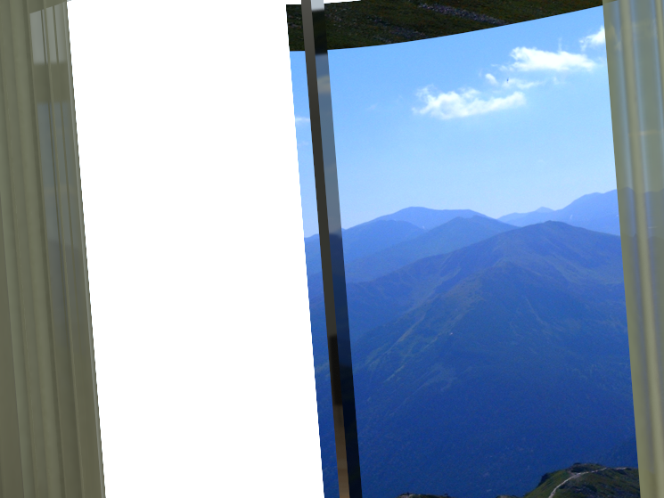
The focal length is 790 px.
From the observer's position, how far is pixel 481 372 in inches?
350

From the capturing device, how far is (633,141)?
7.70ft

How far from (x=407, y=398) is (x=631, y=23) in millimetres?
7172

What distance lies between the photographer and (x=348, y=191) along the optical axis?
9209 mm

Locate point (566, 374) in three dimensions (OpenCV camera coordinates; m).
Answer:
(2.56, 1.37, 8.58)

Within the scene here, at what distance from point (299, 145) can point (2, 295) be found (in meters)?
5.86

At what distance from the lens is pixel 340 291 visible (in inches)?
119

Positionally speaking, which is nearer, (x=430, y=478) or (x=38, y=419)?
(x=38, y=419)

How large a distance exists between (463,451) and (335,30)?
507 centimetres

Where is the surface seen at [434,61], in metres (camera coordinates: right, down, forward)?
(1.17, -2.14, 9.12)

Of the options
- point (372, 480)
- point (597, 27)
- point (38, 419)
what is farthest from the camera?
point (372, 480)

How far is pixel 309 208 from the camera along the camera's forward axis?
9156 millimetres

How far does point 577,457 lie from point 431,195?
10.9ft

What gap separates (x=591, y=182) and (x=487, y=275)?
1.49m

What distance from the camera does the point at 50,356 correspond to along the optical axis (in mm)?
3478

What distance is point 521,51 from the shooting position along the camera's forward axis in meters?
8.80

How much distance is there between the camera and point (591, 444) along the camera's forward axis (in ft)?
27.7

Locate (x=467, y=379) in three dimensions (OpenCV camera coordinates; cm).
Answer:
(154, 148, 894)

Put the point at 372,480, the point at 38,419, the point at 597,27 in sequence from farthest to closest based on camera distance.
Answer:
the point at 372,480 → the point at 597,27 → the point at 38,419

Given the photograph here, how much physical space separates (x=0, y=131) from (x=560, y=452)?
6.97m

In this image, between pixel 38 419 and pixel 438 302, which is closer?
pixel 38 419

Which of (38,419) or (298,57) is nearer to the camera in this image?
(38,419)

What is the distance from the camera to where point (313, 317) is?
9.09 meters
